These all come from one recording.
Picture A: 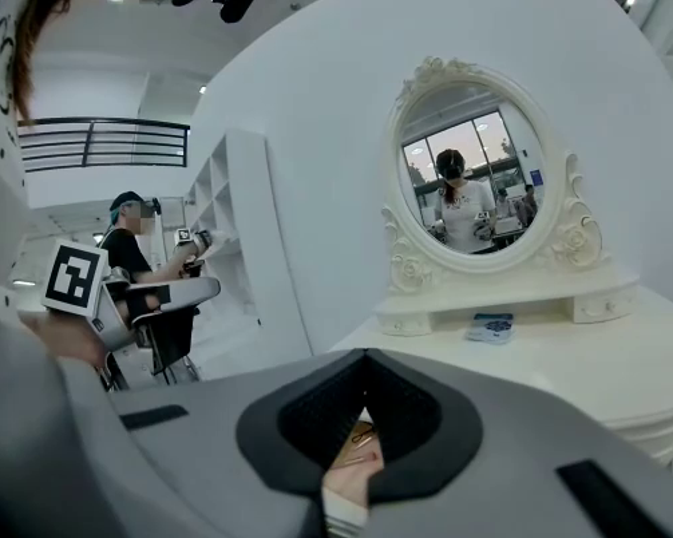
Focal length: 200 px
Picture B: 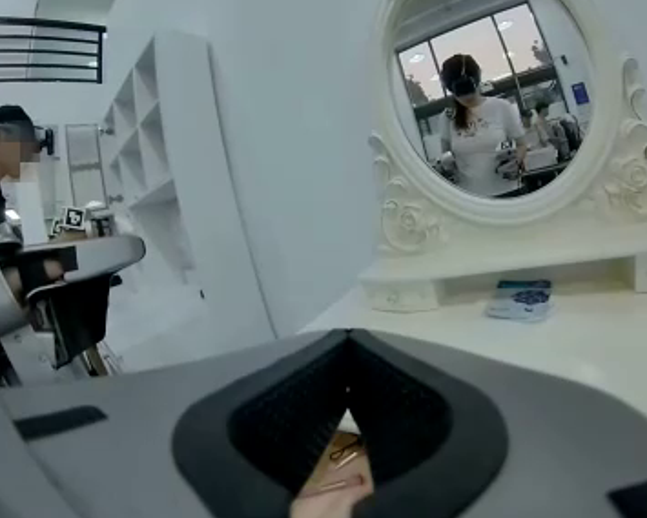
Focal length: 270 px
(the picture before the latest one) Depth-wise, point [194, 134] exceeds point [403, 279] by 160.2 cm.
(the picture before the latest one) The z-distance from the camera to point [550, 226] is 35.1 cm.
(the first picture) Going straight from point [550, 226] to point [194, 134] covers 373.2 cm.
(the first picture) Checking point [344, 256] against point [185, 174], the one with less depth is point [344, 256].
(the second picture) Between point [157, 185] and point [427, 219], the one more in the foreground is point [427, 219].
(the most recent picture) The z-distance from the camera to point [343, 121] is 70.7 cm.
